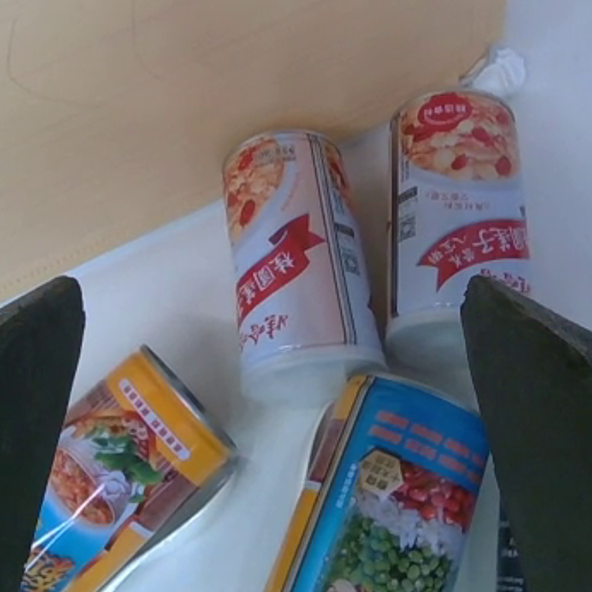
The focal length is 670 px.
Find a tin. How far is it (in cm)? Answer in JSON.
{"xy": [382, 515], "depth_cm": 24.1}
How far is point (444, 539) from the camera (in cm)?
24.0
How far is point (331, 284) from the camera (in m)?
0.29
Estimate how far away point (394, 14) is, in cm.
32.2
